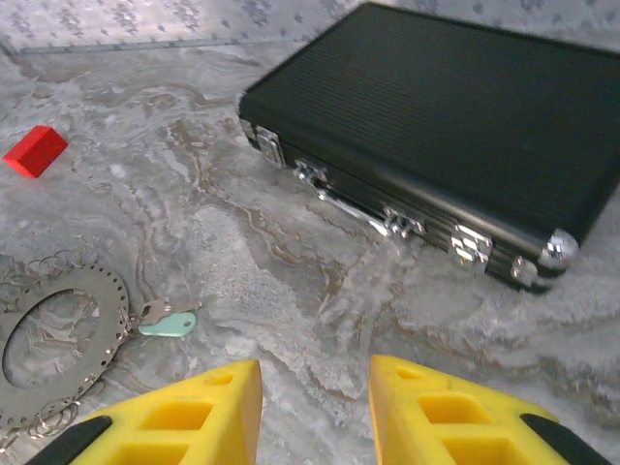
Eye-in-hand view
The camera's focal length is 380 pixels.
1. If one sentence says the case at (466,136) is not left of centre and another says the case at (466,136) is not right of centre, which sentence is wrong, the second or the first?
the second
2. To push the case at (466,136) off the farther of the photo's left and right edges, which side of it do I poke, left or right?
right
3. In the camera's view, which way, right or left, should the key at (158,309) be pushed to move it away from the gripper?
left
